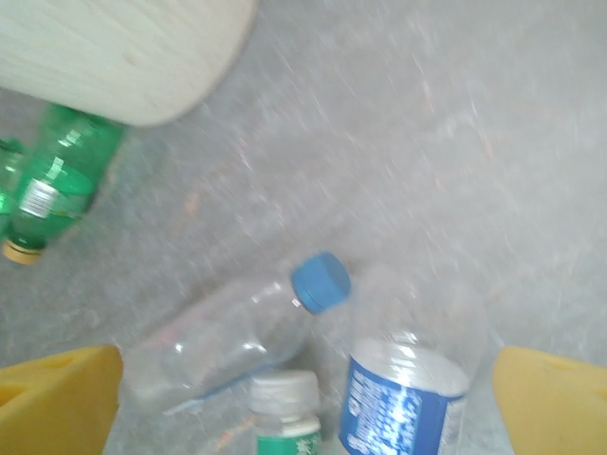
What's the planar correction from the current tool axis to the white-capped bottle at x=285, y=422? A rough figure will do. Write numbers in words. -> one centimetre left; twelve centimetres down
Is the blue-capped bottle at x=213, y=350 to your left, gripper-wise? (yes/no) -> yes
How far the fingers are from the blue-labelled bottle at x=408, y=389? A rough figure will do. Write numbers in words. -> eight centimetres
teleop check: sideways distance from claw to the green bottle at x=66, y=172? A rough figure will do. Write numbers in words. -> twenty-one centimetres left
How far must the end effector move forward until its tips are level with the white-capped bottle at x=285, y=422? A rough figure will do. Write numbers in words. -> seven centimetres
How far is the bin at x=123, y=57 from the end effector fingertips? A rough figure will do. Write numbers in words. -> twenty-four centimetres
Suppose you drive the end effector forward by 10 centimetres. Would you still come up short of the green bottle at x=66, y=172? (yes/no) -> yes
